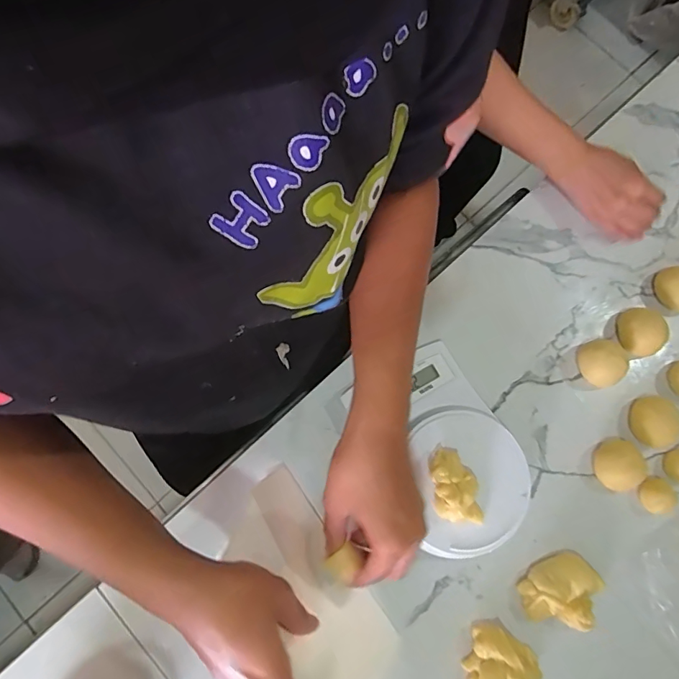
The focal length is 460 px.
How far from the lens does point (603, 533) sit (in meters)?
0.446

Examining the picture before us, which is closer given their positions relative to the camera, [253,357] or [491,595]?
[253,357]

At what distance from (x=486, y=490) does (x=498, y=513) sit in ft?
0.073

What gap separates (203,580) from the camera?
311 mm

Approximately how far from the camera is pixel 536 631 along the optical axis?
16.75 inches

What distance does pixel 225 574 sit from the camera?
31.7 centimetres

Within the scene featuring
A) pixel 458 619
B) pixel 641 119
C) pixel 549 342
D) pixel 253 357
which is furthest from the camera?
pixel 641 119

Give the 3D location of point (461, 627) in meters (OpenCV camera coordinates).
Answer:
(0.114, 0.270, 0.431)

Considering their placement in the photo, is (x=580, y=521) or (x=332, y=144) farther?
(x=580, y=521)

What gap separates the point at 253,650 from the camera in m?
0.305

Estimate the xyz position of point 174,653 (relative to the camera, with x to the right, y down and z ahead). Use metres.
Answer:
(-0.149, 0.284, 0.420)

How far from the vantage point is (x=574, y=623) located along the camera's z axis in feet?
1.345

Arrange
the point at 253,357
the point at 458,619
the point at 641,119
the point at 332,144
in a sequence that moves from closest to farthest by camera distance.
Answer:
1. the point at 332,144
2. the point at 253,357
3. the point at 458,619
4. the point at 641,119

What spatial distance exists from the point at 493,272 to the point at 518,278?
2.9cm

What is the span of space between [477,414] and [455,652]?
0.220 metres

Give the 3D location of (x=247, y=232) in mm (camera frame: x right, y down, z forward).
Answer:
(-38, -44, 188)

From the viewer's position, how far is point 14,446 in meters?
0.308

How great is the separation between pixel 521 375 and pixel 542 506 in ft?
0.433

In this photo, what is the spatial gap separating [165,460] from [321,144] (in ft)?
1.932

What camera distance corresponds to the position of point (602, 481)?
17.88 inches

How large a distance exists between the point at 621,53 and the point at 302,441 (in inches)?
72.66

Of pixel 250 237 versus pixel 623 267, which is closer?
pixel 250 237

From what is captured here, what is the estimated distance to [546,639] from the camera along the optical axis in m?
0.425
